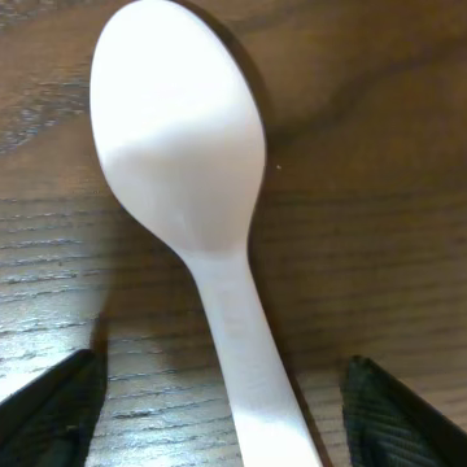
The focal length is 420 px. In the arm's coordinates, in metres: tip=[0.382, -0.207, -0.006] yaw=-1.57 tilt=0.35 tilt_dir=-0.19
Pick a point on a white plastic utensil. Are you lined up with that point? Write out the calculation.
White plastic utensil: at (177, 123)
Where the gripper would land: (219, 381)
Error right in the picture: about -0.009 m
Error up in the picture: about 0.057 m
Picture right, in the arm's axes = (cos(yaw), sin(yaw)) = (cos(-1.57), sin(-1.57)) = (0.001, -1.000)
Picture up, in the arm's axes = (-sin(yaw), cos(yaw)) = (1.000, 0.001)
Move = error right * picture right + error up * picture up = -0.009 * (0.001, -1.000) + 0.057 * (1.000, 0.001) = (0.057, 0.009) m
Goal = tip + move = (0.382, -0.207) + (0.057, 0.009) = (0.439, -0.198) m
Length of the move = sqrt(0.057^2 + 0.009^2) = 0.058 m
Lined up (within 0.02 m)? 0.058 >= 0.02, so no
